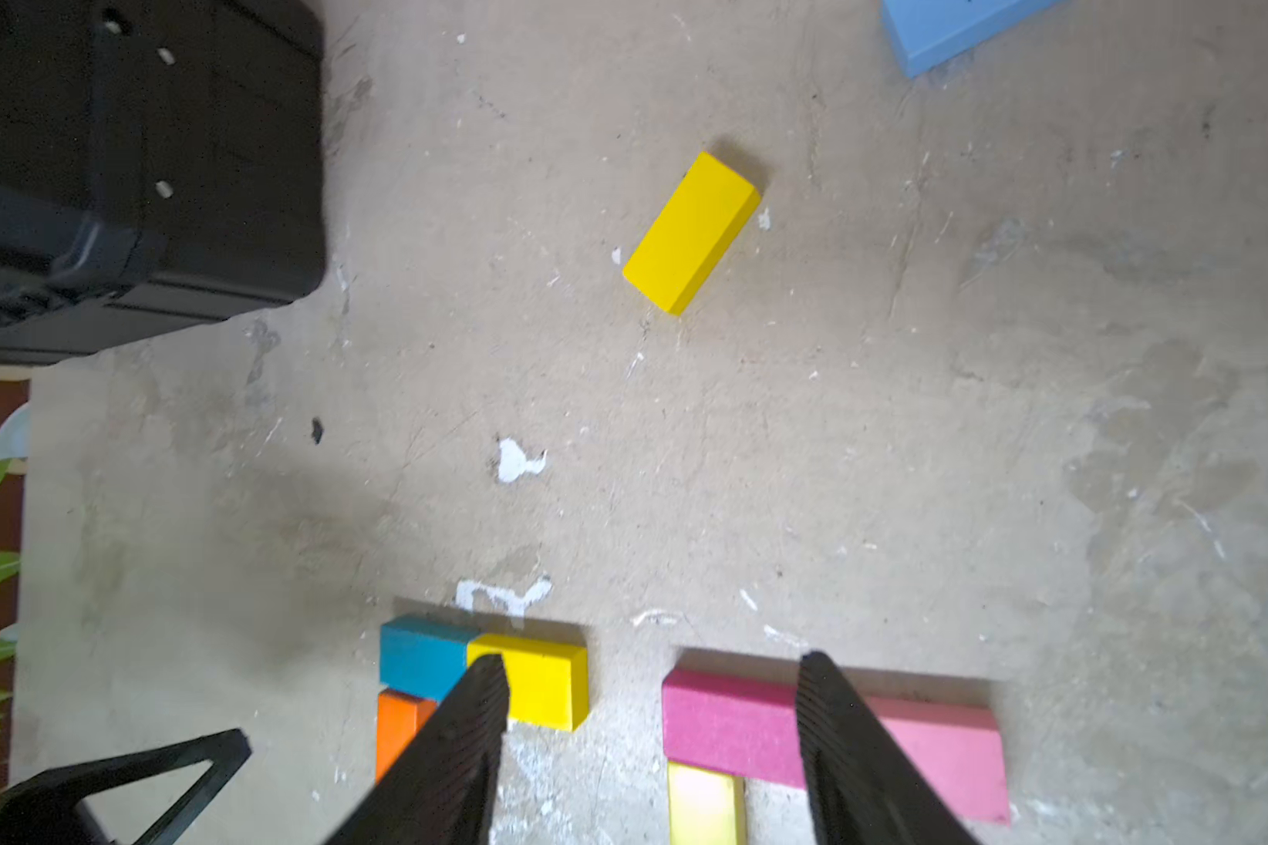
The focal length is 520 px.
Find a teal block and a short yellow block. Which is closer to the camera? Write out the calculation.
Teal block: pixel (425, 650), depth ~ 26.7 cm
Short yellow block: pixel (707, 798), depth ~ 20.8 cm
Depths: 20.8 < 26.7
Closer: short yellow block
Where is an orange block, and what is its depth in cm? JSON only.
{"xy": [404, 711], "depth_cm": 27.2}
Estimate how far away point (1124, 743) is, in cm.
17.0
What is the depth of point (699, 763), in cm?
20.9
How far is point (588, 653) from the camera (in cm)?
24.7
